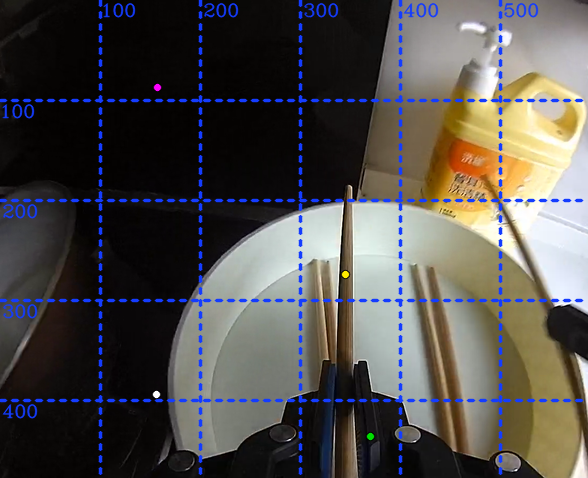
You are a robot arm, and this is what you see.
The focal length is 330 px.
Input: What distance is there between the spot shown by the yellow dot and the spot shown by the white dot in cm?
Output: 17.2 cm
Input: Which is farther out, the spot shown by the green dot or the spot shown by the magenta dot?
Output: the spot shown by the magenta dot
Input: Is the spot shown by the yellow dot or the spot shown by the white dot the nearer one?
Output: the spot shown by the yellow dot
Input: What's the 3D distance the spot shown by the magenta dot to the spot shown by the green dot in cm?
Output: 35.2 cm
